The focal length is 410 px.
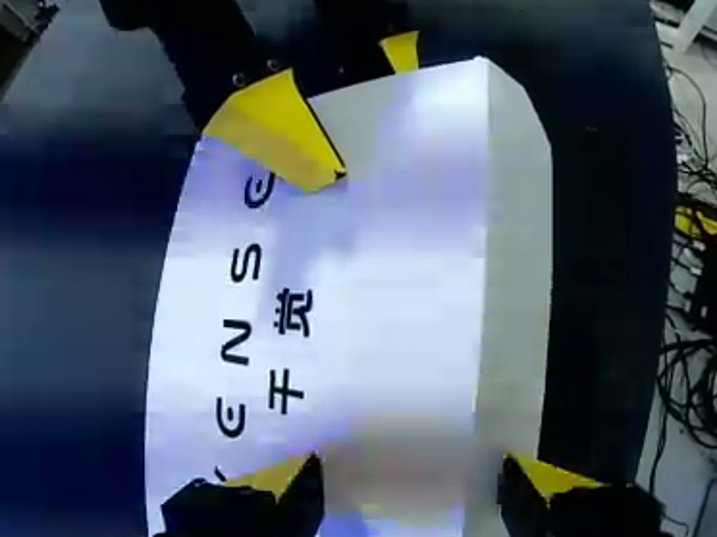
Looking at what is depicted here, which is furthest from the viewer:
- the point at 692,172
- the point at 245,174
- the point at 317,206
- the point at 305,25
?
the point at 692,172

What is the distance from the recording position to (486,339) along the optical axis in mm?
95

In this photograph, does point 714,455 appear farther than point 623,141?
Yes

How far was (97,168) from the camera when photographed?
247 mm

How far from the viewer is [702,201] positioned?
84.3cm

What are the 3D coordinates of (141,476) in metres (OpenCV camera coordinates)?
(-0.129, 0.113, 0.187)

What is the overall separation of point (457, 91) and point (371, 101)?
0.101ft

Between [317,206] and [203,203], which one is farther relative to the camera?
[203,203]

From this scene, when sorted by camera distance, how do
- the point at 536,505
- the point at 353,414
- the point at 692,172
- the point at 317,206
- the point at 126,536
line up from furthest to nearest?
1. the point at 692,172
2. the point at 126,536
3. the point at 317,206
4. the point at 353,414
5. the point at 536,505

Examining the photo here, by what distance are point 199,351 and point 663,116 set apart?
27.3cm

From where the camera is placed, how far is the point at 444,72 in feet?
0.380

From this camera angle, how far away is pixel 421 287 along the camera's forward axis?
102mm

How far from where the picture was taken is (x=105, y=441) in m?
0.196

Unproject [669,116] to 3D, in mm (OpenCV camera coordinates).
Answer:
(183, -100, 182)

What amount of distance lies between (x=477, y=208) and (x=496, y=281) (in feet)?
0.064

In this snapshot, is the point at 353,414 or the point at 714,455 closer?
the point at 353,414

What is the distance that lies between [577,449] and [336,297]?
13.3 cm

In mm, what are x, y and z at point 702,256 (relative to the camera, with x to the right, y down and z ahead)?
(826, -53, 731)

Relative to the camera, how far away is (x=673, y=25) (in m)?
0.953

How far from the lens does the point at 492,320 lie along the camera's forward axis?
97mm

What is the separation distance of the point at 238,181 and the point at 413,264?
86mm

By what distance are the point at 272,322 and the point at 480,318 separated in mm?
64

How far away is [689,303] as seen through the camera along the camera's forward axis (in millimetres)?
712
